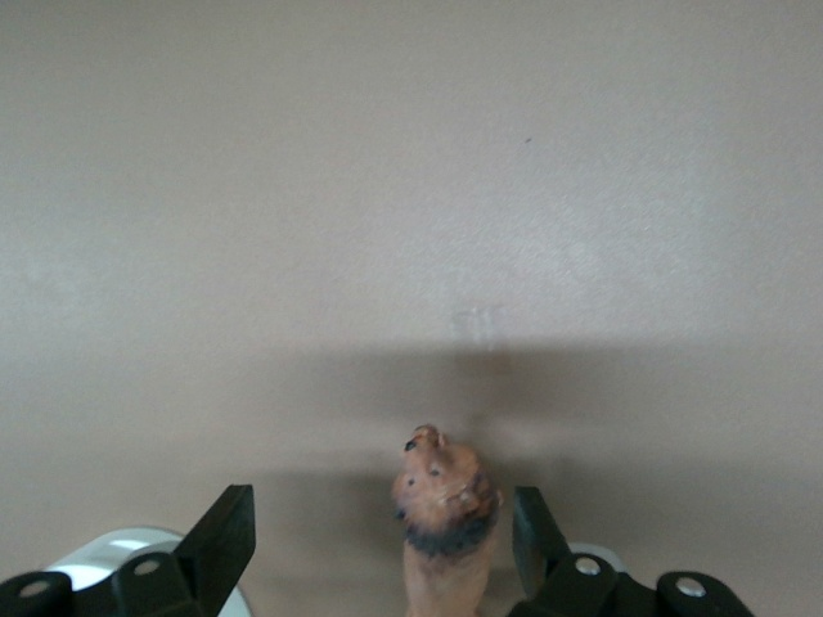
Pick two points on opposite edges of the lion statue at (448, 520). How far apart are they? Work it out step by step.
Actual size ≈ 3.1 cm
Opposite edges: (400, 520), (498, 520)
Size in pixels = 498 − 400 = 98 px
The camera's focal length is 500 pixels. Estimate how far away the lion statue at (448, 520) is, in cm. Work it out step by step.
Distance from the camera = focal length × actual size ÷ size in pixels = 500 × 3.1 ÷ 98 = 15.8 cm
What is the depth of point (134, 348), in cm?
24.6
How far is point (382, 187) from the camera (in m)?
0.221
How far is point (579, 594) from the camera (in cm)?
9.8
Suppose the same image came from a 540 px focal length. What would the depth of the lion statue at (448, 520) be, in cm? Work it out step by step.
Distance from the camera = focal length × actual size ÷ size in pixels = 540 × 3.1 ÷ 98 = 17.1 cm
